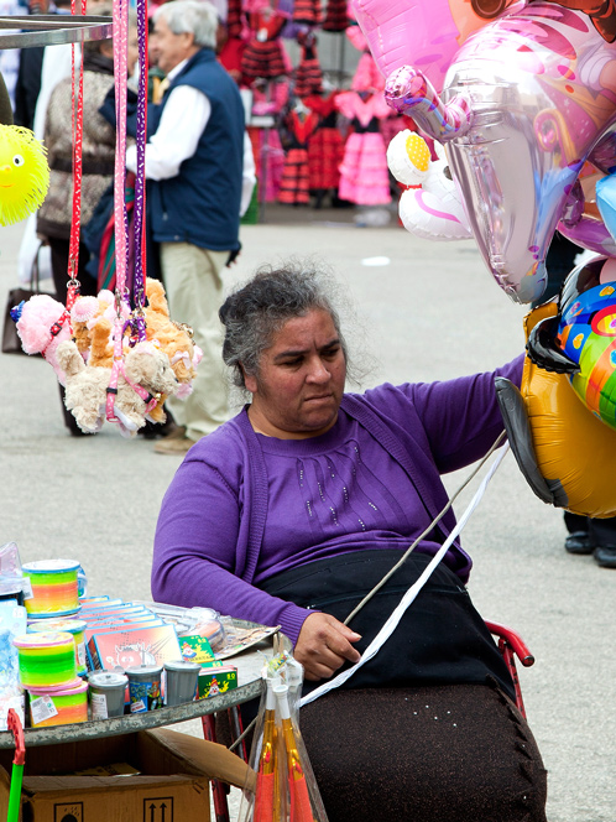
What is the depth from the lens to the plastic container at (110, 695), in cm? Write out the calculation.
Edges: (107, 671), (107, 718)
Real span parallel to the image plane ~ 5.9 cm
Span in pixels = 718 - 671 = 47 px
Focal length ~ 4470 px
Depth = focal length * real span / span in pixels = 4470 * 5.9 / 47 = 561.1 cm
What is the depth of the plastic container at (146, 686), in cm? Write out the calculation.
Edges: (144, 665), (144, 712)
Real span parallel to the image plane ~ 6.0 cm
Span in pixels = 712 - 665 = 47 px
Depth = focal length * real span / span in pixels = 4470 * 6.0 / 47 = 570.6 cm
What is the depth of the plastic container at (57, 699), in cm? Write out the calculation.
Edges: (30, 708), (87, 698)
Real span parallel to the image plane ~ 7.3 cm
Span in pixels = sqrt((87 - 30)**2 + (708 - 698)**2) = 58 px
Depth = focal length * real span / span in pixels = 4470 * 7.3 / 58 = 562.6 cm
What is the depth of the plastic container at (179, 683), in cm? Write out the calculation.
Edges: (181, 660), (181, 704)
Real span parallel to the image plane ~ 5.6 cm
Span in pixels = 704 - 660 = 44 px
Depth = focal length * real span / span in pixels = 4470 * 5.6 / 44 = 568.9 cm
